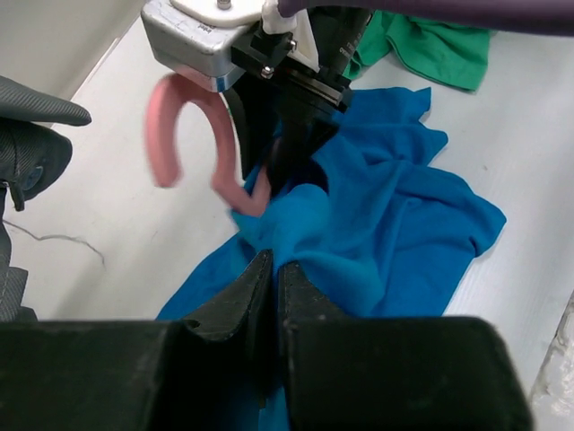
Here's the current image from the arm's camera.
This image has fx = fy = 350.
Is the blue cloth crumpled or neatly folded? The blue cloth is crumpled.
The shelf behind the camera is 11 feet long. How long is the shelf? The shelf is 11 feet long.
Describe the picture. A black gripper is at a crumpled blue cloth on a white surface, with a robotic device and a pink curved piece above it and a green cloth at the top.
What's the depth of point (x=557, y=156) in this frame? about 360mm
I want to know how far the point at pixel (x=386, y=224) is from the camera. about 346mm
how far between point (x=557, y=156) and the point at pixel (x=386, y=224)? about 197mm
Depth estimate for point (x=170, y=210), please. about 446mm
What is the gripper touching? The gripper is holding part of a blue cloth.
